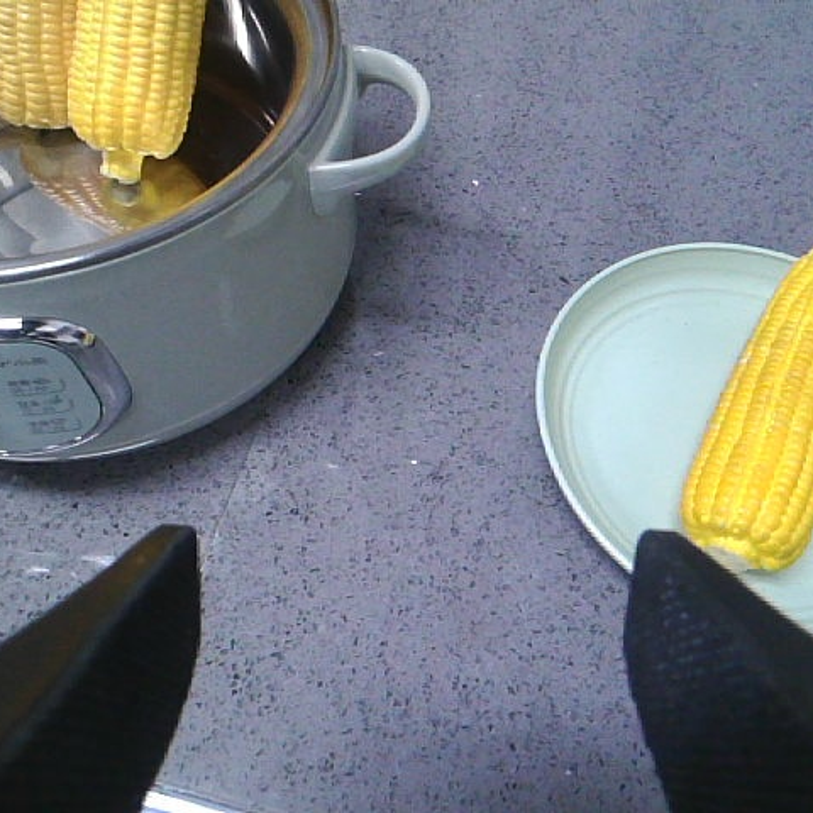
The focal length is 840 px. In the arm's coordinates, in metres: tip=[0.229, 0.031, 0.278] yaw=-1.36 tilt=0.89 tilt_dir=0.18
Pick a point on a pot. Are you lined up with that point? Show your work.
Pot: at (73, 314)
Spot straight below the gripper: (386, 759)
Offset right in the image ≈ -0.104 m
Offset up in the image ≈ 0.116 m
Image right, in the arm's axes = (cos(yaw), sin(yaw)) = (cos(-1.36), sin(-1.36)) = (0.209, -0.978)
Image up, in the arm's axes = (-sin(yaw), cos(yaw)) = (0.978, 0.209)
Move = offset right * image right + offset up * image up = -0.104 * (0.209, -0.978) + 0.116 * (0.978, 0.209) = (0.092, 0.126) m
Target = tip + move = (0.229, 0.031) + (0.092, 0.126) = (0.321, 0.157) m
Distance to move = sqrt(0.092^2 + 0.126^2) = 0.156 m
Lined up (within 0.02 m)? 0.156 >= 0.02, so no
